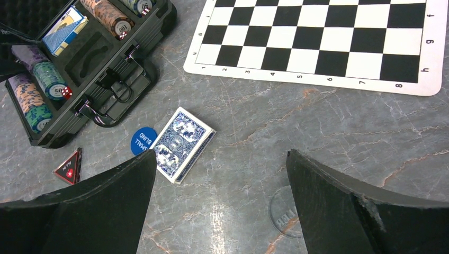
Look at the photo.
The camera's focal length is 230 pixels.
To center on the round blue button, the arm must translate left.
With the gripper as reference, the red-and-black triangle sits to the left.
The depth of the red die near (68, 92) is 389 millimeters.
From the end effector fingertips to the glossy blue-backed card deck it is 175 millimeters.
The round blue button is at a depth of 359 millimeters.
